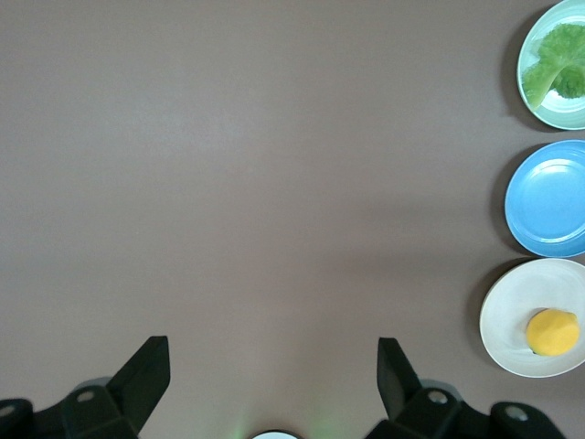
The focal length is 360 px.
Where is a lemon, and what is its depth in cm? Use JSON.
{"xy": [551, 330], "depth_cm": 59.7}
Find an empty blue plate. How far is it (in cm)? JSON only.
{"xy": [551, 197], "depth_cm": 59.9}
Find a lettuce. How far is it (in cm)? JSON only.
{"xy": [556, 65], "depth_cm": 55.3}
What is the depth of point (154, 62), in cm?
57.8
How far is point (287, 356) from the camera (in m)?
0.663
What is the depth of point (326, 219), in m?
0.619
